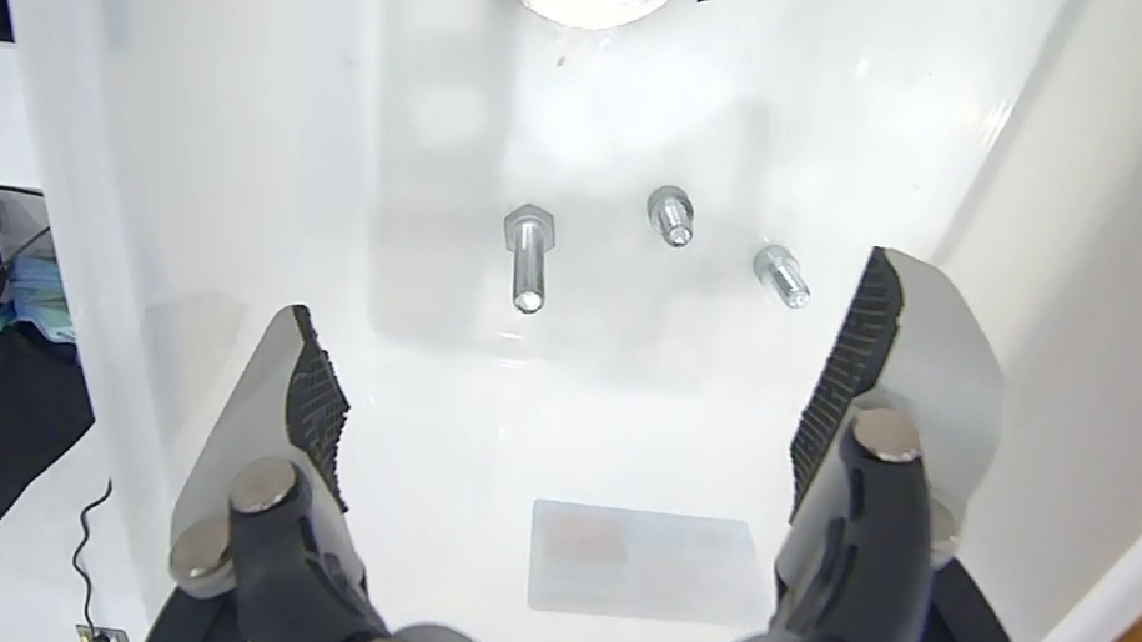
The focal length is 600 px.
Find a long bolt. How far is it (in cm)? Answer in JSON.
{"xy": [528, 256], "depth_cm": 16.3}
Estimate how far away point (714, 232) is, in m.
0.176
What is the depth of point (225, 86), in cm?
14.9
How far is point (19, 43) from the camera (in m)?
0.055
